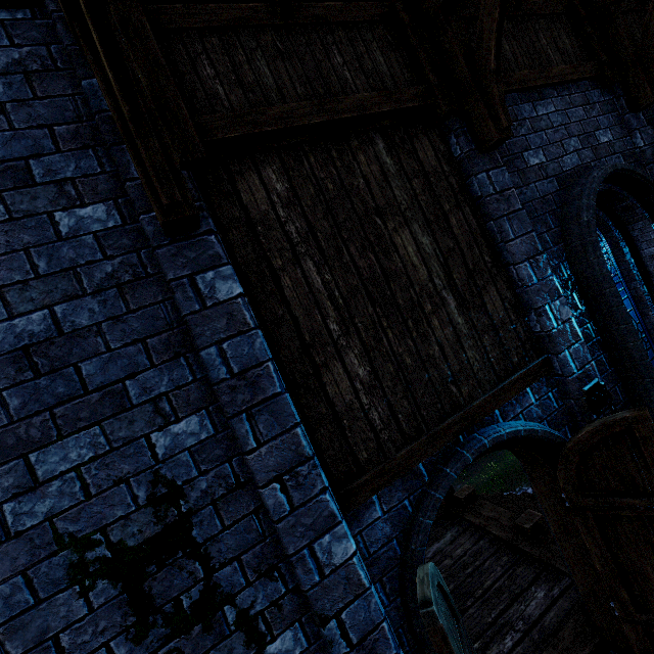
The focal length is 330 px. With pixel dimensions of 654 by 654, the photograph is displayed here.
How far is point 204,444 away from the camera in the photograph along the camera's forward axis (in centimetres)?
211

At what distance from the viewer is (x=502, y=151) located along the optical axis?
11.5 feet

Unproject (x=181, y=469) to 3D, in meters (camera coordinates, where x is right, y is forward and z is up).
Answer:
(-0.91, 2.04, -0.89)

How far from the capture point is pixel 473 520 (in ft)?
19.4

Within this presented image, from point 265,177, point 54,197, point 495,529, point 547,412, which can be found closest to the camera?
point 54,197

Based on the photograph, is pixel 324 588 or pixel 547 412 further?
pixel 547 412

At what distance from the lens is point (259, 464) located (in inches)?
83.9

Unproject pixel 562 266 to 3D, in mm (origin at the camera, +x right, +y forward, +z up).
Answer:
(2535, 3520, 654)

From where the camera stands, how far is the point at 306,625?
7.00 feet

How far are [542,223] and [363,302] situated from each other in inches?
92.4

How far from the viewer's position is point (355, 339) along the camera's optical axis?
2652 mm

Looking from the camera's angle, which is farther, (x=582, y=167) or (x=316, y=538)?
(x=582, y=167)

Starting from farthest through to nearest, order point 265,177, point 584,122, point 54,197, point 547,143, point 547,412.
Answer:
1. point 584,122
2. point 547,143
3. point 547,412
4. point 265,177
5. point 54,197

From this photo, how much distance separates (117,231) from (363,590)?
9.53ft

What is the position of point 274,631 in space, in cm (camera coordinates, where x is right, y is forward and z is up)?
(-33, 207, -192)

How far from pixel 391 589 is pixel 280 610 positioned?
0.88 meters

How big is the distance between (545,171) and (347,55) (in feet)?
8.12

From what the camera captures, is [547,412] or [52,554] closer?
[52,554]

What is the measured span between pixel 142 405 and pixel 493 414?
2.88 metres

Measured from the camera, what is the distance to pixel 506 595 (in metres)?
4.47

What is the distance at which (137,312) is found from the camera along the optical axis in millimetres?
2098

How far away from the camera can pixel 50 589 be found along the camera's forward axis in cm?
175

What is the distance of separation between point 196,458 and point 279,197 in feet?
6.58
